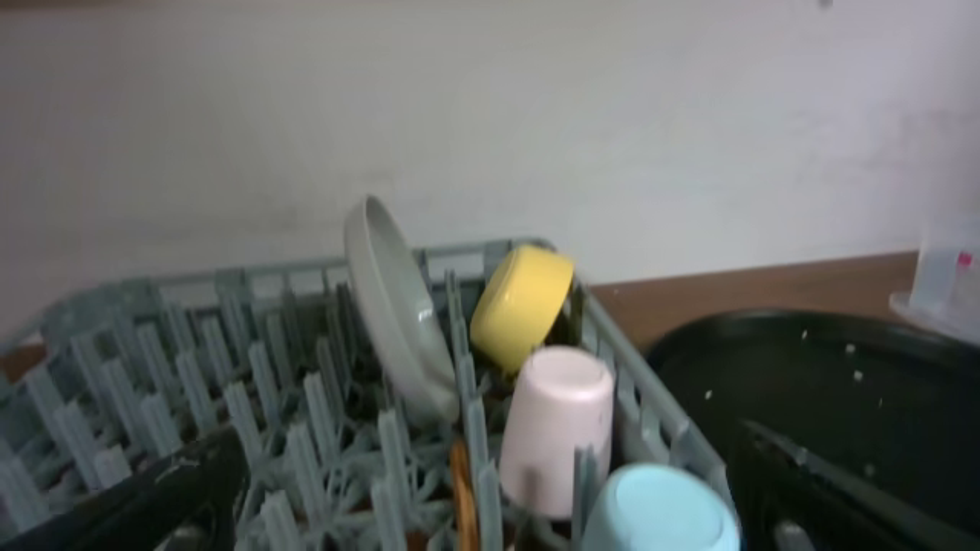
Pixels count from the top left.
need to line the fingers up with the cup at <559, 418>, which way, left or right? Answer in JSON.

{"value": "right"}

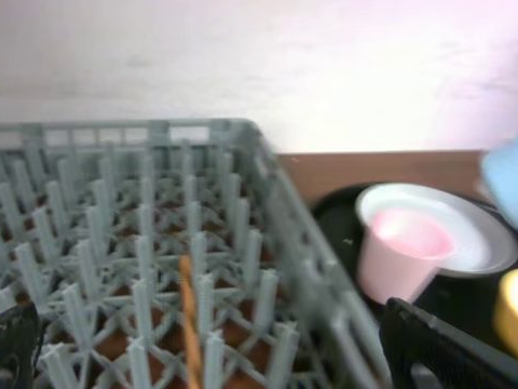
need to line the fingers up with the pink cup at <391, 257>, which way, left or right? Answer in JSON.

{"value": "right"}

